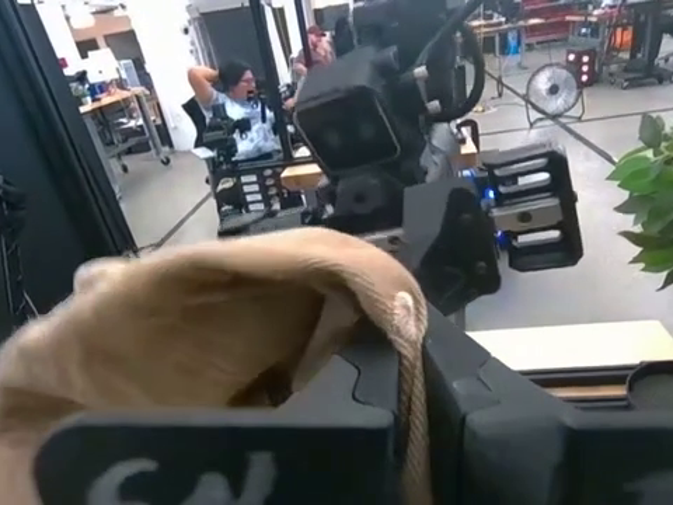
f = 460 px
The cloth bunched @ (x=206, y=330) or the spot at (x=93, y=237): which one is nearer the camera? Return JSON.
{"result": "cloth bunched @ (x=206, y=330)"}
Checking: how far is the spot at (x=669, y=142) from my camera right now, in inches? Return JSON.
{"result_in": 13.5}
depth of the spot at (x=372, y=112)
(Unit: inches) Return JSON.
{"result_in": 8.8}
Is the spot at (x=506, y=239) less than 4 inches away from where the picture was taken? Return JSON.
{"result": false}
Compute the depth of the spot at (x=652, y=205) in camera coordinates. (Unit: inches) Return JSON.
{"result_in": 13.3}
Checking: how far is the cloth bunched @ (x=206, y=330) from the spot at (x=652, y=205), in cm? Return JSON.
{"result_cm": 35.7}
